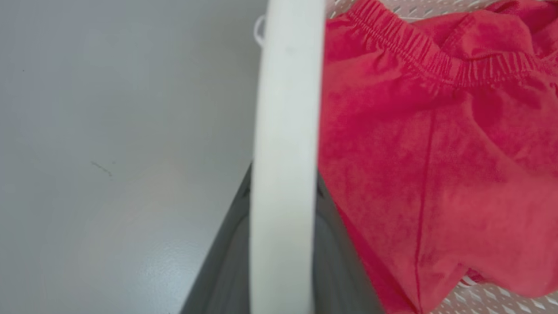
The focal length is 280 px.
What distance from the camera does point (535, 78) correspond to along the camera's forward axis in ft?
0.459

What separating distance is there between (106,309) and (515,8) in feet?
1.122

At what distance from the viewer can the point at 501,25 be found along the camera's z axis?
0.151 m

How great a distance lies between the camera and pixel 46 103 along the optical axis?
0.178m

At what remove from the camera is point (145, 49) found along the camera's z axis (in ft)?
0.601

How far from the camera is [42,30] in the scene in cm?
17.0

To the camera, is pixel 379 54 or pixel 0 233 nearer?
pixel 379 54

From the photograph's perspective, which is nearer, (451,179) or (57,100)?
(451,179)

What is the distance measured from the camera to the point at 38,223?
0.625ft

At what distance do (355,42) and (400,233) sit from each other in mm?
99

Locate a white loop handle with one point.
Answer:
(281,173)

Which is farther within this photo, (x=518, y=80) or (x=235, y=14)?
(x=235, y=14)

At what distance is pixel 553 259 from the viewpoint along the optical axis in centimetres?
13.8

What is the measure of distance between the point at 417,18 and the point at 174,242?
22.3 cm

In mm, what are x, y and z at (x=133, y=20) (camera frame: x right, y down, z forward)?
(-98, -92, 179)

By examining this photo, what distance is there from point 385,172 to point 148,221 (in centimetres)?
16.6

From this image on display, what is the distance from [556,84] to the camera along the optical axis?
14.5cm

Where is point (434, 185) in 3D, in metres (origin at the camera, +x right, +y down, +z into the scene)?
(0.071, 0.013, 0.132)
